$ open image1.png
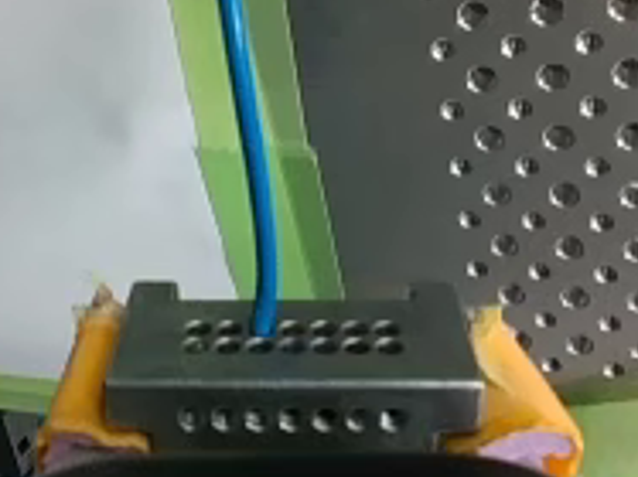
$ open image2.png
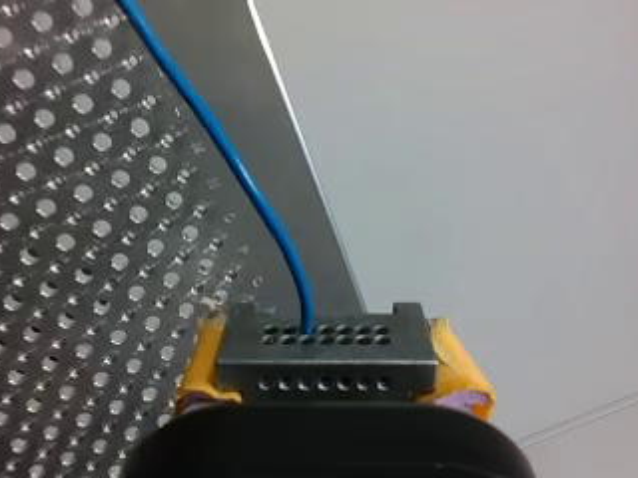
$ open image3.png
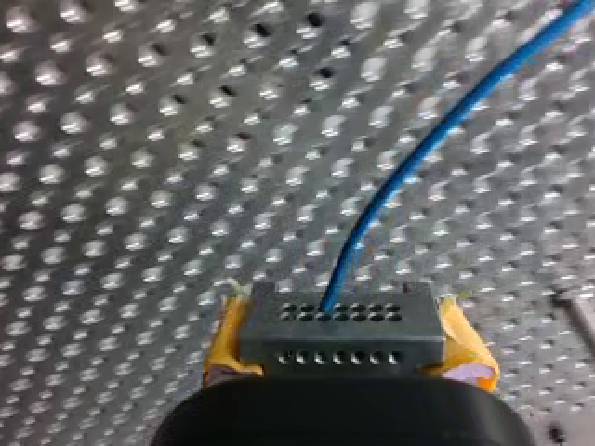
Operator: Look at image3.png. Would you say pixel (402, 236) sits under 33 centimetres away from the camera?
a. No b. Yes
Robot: b
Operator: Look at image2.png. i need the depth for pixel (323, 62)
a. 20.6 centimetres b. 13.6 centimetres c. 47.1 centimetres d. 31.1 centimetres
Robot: d
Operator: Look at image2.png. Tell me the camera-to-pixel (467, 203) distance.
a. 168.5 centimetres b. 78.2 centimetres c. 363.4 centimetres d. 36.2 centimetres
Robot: d
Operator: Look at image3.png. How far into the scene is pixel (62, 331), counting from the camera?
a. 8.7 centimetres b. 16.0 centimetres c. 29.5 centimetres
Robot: c
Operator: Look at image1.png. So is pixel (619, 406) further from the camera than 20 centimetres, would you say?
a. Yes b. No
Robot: a
